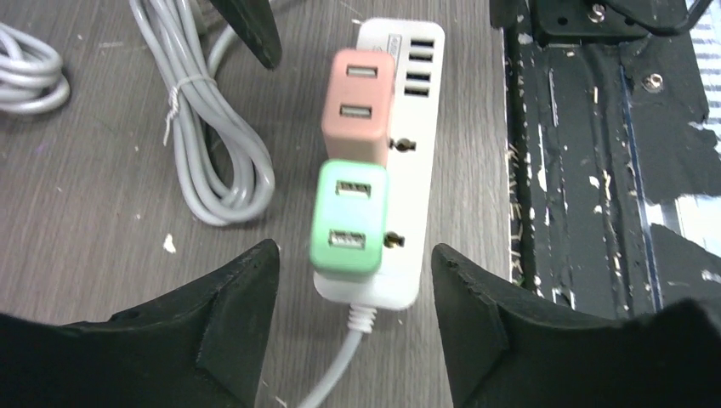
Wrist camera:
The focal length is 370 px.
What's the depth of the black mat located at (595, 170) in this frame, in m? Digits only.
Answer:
0.208
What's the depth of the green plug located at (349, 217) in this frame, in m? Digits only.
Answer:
0.127
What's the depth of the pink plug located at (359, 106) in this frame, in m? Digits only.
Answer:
0.142
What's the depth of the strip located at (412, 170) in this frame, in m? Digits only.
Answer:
0.181
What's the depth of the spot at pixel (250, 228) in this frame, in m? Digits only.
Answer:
0.209
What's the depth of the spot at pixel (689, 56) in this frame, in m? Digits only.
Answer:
0.221
